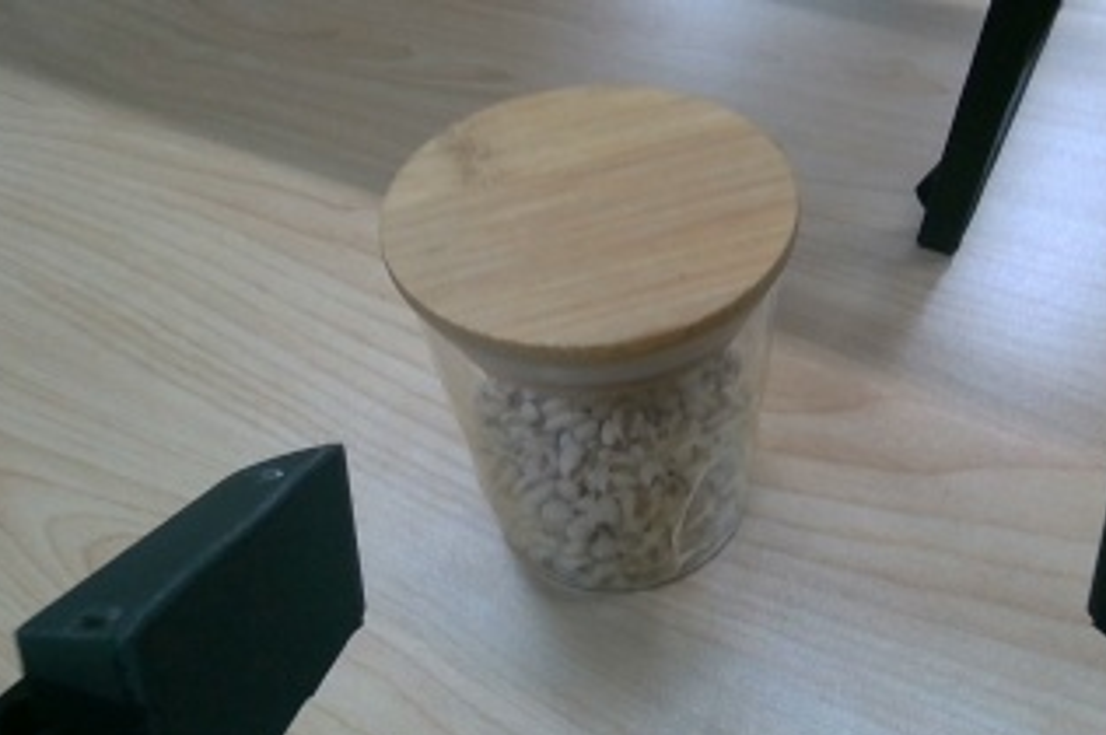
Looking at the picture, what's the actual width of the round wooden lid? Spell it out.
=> seventy millimetres
